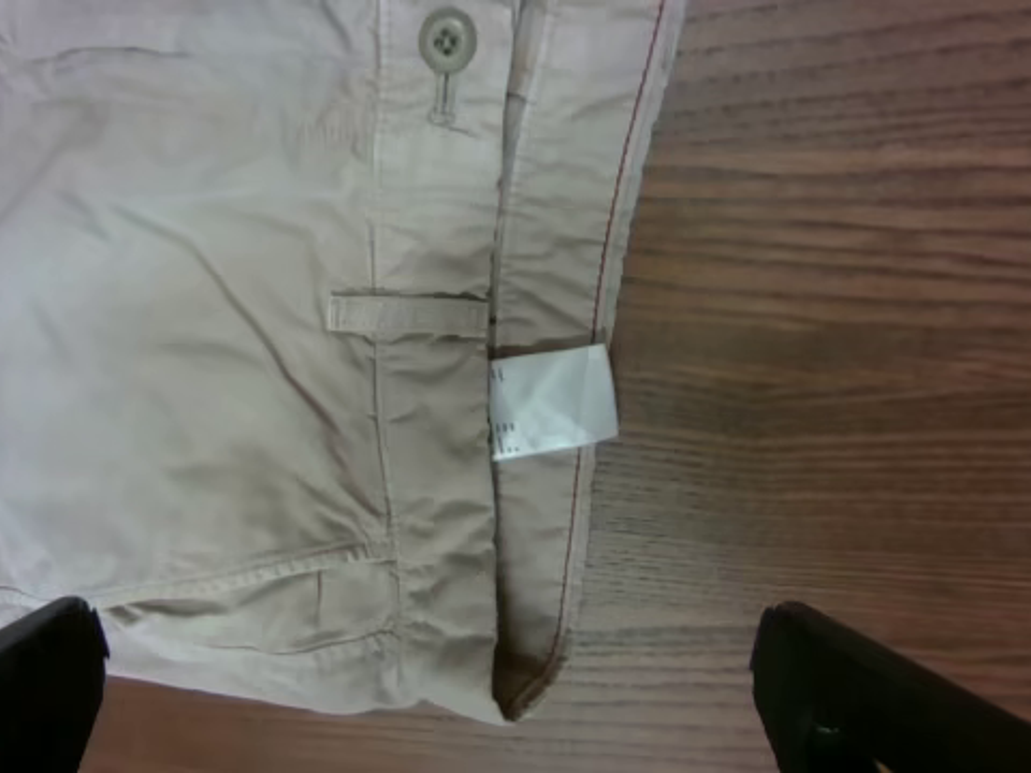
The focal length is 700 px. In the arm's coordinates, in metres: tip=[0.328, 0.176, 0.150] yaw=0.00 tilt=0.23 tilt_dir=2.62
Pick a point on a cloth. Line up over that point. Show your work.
Cloth: at (149, 269)
Where the gripper would land: (519, 346)
Offset right in the image ≈ -0.142 m
Offset up in the image ≈ 0.020 m
Image right, in the arm's axes = (cos(yaw), sin(yaw)) = (cos(0.00), sin(0.00)) = (1.000, 0.000)
Image up, in the arm's axes = (-sin(yaw), cos(yaw)) = (0.000, 1.000)
Move = offset right * image right + offset up * image up = -0.142 * (1.000, 0.000) + 0.020 * (0.000, 1.000) = (-0.142, 0.020) m
Goal = tip + move = (0.328, 0.176) + (-0.142, 0.020) = (0.186, 0.196) m
Distance to move = sqrt((-0.142)^2 + 0.020^2) = 0.143 m
Lined up to begin with (within 0.02 m)? 0.143 >= 0.02, so no
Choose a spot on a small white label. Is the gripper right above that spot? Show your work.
Small white label: at (550, 387)
Where the gripper would land: (519, 346)
Offset right in the image ≈ 0.012 m
Offset up in the image ≈ -0.014 m
Image right, in the arm's axes = (cos(yaw), sin(yaw)) = (cos(0.00), sin(0.00)) = (1.000, 0.000)
Image up, in the arm's axes = (-sin(yaw), cos(yaw)) = (0.000, 1.000)
Move = offset right * image right + offset up * image up = 0.012 * (1.000, 0.000) + (-0.014) * (0.000, 1.000) = (0.012, -0.014) m
Goal = tip + move = (0.328, 0.176) + (0.012, -0.014) = (0.340, 0.162) m
Distance to move = sqrt(0.012^2 + (-0.014)^2) = 0.018 m
Lined up (within 0.02 m)? 0.018 < 0.02, so yes
